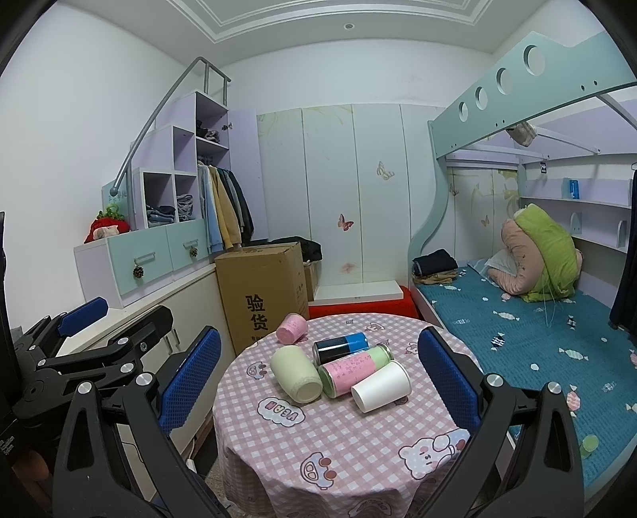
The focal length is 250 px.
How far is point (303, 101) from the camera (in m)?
1.703
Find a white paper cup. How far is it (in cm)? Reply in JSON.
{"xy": [390, 383], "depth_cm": 34.9}
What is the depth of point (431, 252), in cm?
183.4
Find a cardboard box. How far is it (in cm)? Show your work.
Position in the image: (310, 268)
Edge pixels: (311, 262), (311, 301)
Span in the image = 301 - 262 = 39 px
Real span ≈ 27.2 cm
Depth = focal length · real span / span in the image = 250 · 27.2 / 39 = 174.4 cm
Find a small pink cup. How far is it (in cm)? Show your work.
Position in the image: (293, 328)
Edge pixels: (279, 341), (303, 317)
Span in the image = √((303 - 279)² + (341 - 317)²) = 34 px
Real span ≈ 8.9 cm
Depth = focal length · real span / span in the image = 250 · 8.9 / 34 = 65.4 cm
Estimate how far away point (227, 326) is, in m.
1.387
